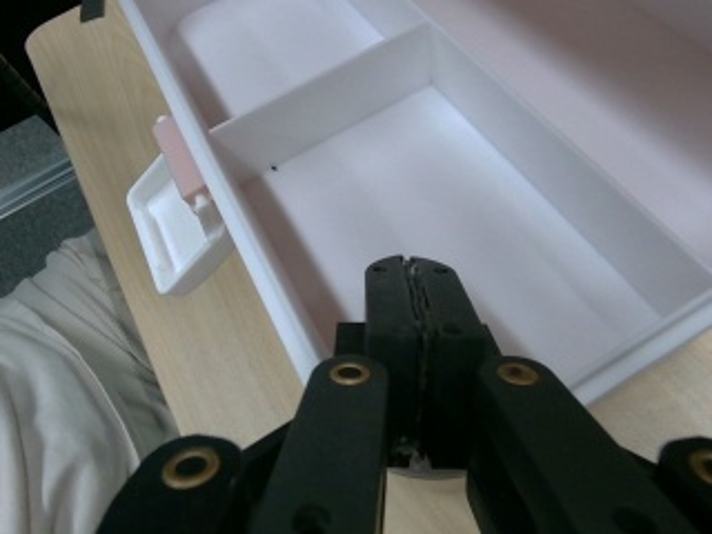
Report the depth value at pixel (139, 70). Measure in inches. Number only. 14.5
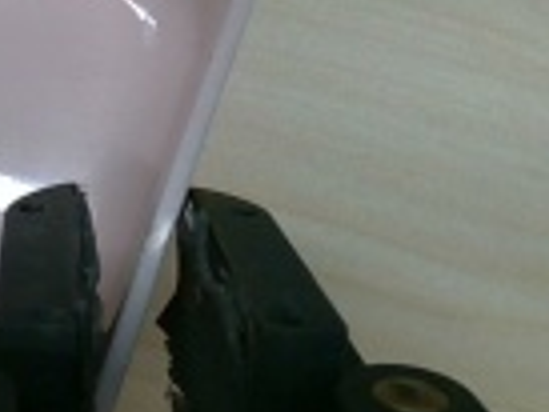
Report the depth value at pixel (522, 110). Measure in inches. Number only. 8.3
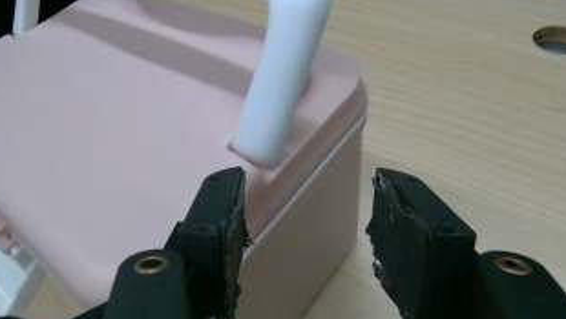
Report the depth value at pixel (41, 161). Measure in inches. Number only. 6.6
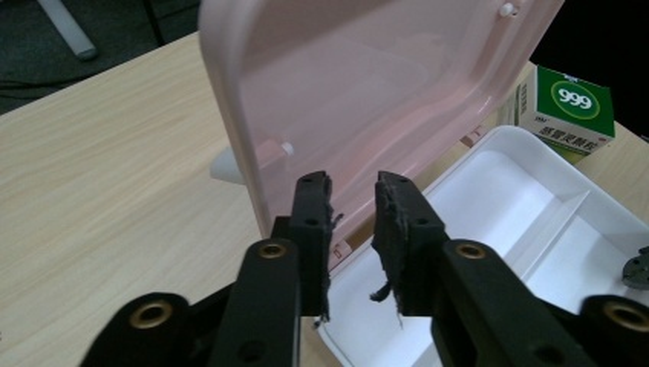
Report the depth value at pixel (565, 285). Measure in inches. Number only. 9.0
